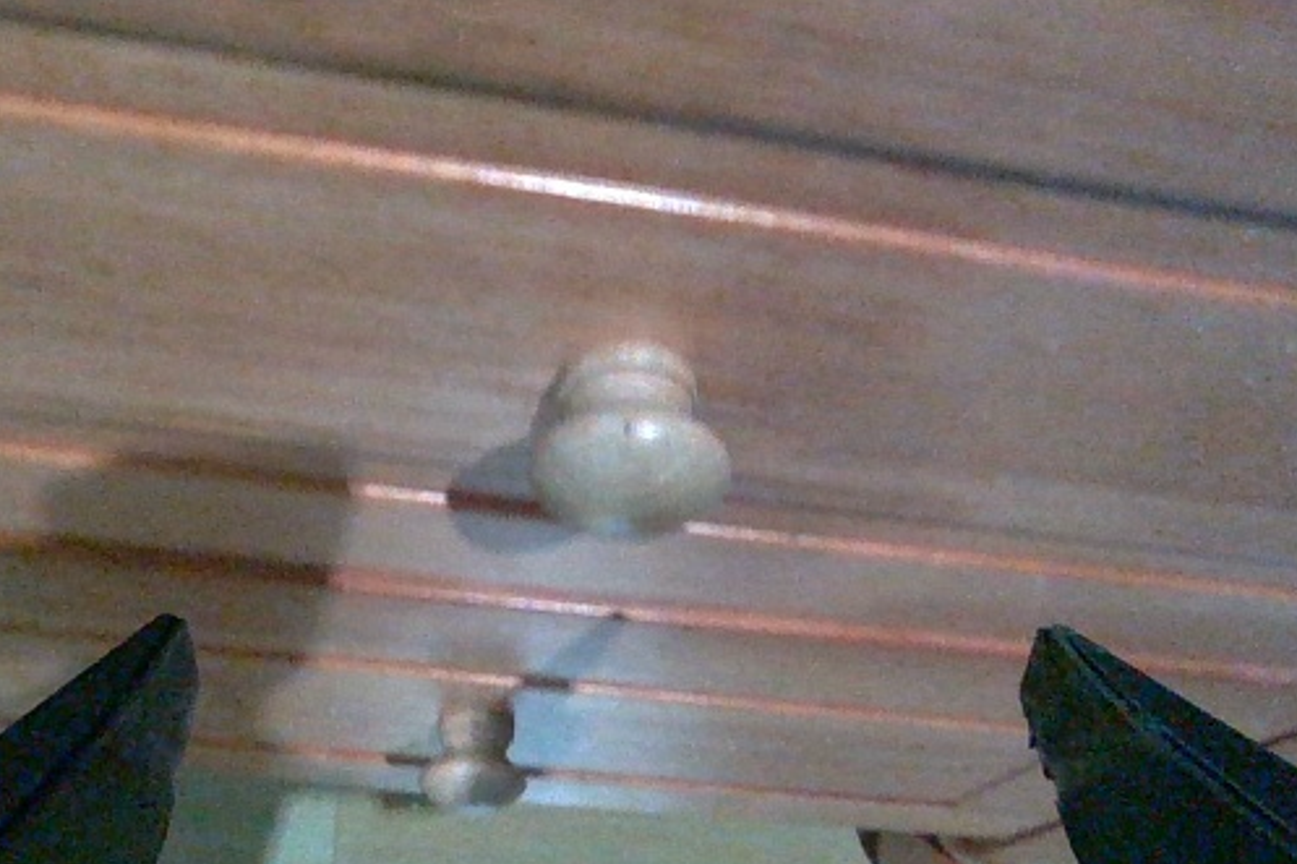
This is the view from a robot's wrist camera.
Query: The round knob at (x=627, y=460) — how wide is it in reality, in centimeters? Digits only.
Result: 2.1
